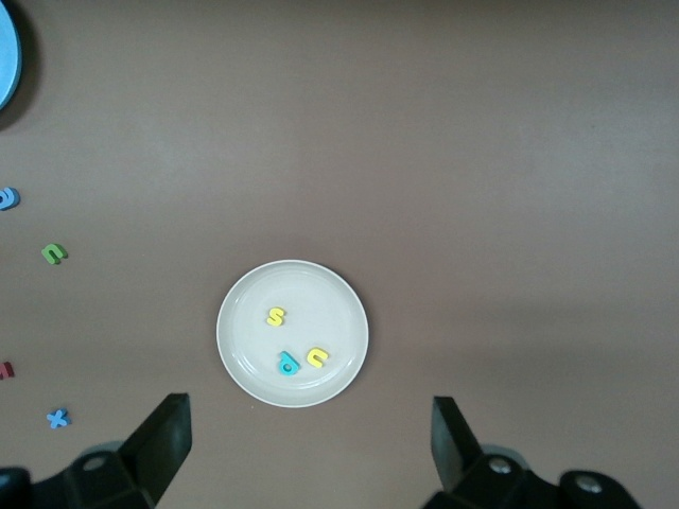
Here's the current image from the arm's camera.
does the surface at column 658, row 108 exceed 30 centimetres in distance from the camera
Yes or no?
=> Yes
Where along the depth axis is the surface at column 100, row 32, counting from the camera? Round it.
=> From the lens, the surface at column 100, row 32 is about 52 centimetres away.
Give an estimate of the distance between the beige plate at column 318, row 286 and the surface at column 653, row 255. Round it.
=> As the crow flies, the beige plate at column 318, row 286 to the surface at column 653, row 255 is 44 centimetres.
How far does the camera sit from the beige plate at column 318, row 286? Round it.
=> The camera is separated from the beige plate at column 318, row 286 by 54 centimetres.
Depth to the surface at column 653, row 255, please. Round it.
=> The estimated depth of the surface at column 653, row 255 from the camera is 53 centimetres.
In this picture, how far from the camera is the surface at column 390, row 260? Round it.
=> The distance from the camera to the surface at column 390, row 260 is 54 centimetres.
